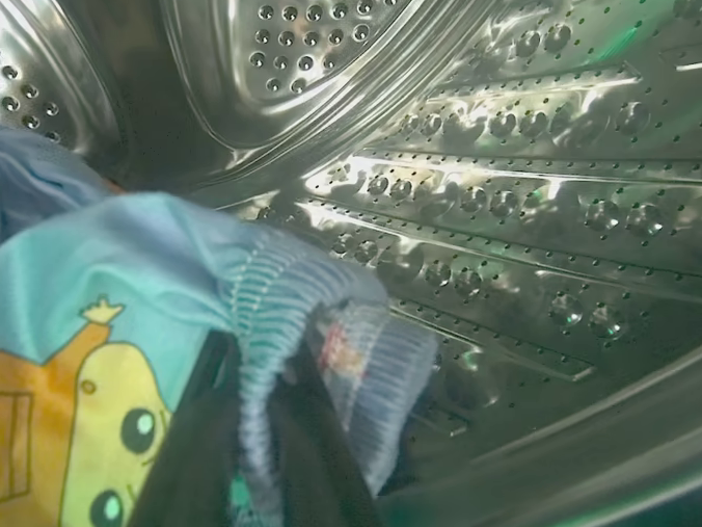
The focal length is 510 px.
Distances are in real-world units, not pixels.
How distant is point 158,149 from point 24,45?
0.103m

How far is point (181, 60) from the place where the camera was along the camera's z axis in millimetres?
288

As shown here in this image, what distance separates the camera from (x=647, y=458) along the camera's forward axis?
12.1cm

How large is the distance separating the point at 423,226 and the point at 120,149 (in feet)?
0.675

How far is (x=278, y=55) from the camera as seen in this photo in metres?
0.314

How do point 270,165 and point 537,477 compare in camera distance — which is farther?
point 270,165

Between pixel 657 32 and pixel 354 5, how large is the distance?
0.518ft

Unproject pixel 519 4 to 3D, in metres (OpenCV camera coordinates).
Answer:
(0.092, -0.142, 0.287)

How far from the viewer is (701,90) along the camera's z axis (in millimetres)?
217

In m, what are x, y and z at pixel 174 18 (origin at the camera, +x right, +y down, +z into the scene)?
(-0.097, -0.137, 0.266)

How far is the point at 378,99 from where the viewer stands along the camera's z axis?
1.111 ft

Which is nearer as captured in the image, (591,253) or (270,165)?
(591,253)

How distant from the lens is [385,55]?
32.7 centimetres

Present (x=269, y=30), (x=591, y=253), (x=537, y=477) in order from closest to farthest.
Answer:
(x=537, y=477)
(x=591, y=253)
(x=269, y=30)

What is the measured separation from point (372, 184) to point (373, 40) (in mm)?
92

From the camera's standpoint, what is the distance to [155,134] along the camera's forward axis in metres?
0.325

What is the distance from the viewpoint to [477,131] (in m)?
0.291
